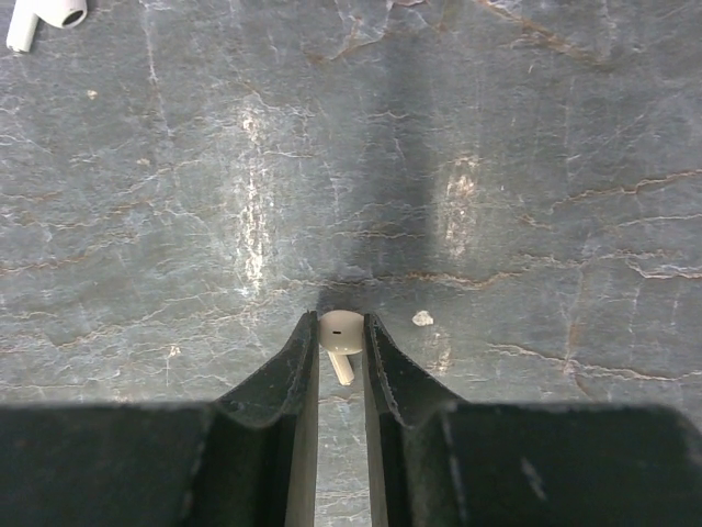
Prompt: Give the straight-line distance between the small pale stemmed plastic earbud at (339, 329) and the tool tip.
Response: About 0.3 centimetres.

